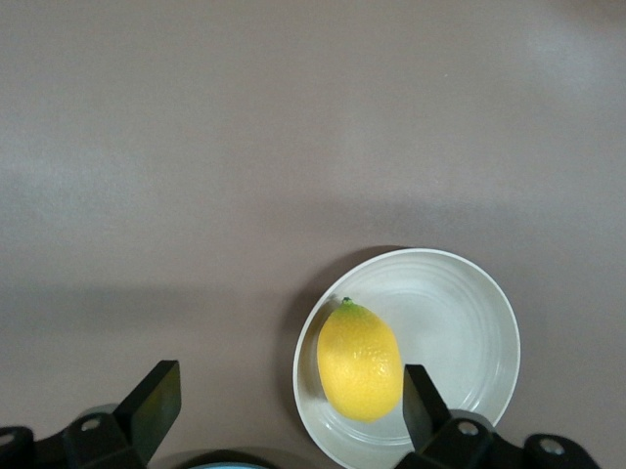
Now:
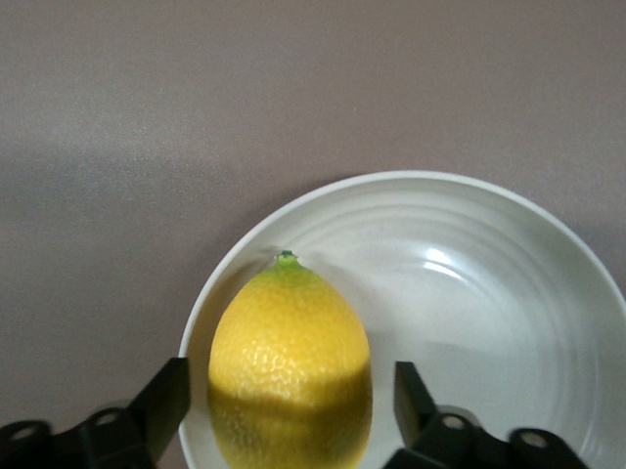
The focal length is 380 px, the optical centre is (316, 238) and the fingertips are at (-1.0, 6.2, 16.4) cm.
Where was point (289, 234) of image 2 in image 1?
[343, 287]
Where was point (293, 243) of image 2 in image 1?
[345, 291]
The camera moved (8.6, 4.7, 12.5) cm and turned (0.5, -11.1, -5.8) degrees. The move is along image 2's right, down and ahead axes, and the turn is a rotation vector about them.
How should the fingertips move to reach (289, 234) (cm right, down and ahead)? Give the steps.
Same point in image 1: (343, 287)
Lens distortion: small
With the camera's turn undone = (343, 287) rotated by (-0.5, 11.1, 5.8) degrees = (413, 298)
Disparity in x = 413 - 289 = 124 px
Pixels from centre = 413 - 316 = 97 px
Depth = (focal length · move right - pixels from centre · move ahead) / disparity = (380 · 8.6 - 97 · 12.5) / 124 = (3268 - 1212.5) / 124 = 2055.5 / 124 = 16.6 cm
Right of the camera = (x - centre x) · depth / focal length = (289 - 316) · 16.6 / 380 = -1.2 cm
Down from the camera = (y - centre y) · depth / focal length = (234 - 238) · 16.6 / 380 = -0.2 cm
From the fingertips = (right, down, depth) - fingertips = (-1.2, -0.2, 16.6) - (-1.0, 6.2, 16.4) = (-0.2, -6.4, 0.2) cm
If I closed now, would that point be between the fingertips? no
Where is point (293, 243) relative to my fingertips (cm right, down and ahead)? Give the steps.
Same point in image 1: (345, 291)
Lens distortion: small
With the camera's turn undone = (345, 291) rotated by (-0.5, 11.1, 5.8) degrees = (415, 303)
Disparity in x = 415 - 293 = 122 px
Pixels from centre = 415 - 316 = 99 px
Depth = (focal length · move right - pixels from centre · move ahead) / disparity = (380 · 8.6 - 99 · 12.5) / 122 = (3268 - 1237.5) / 122 = 2030.5 / 122 = 16.6 cm
Right of the camera = (x - centre x) · depth / focal length = (293 - 316) · 16.6 / 380 = -1.0 cm
Down from the camera = (y - centre y) · depth / focal length = (243 - 238) · 16.6 / 380 = 0.2 cm
From the fingertips = (right, down, depth) - fingertips = (-1.0, 0.2, 16.6) - (-1.0, 6.2, 16.4) = (0.0, -6.0, 0.2) cm
If I closed now, would that point be between the fingertips? no
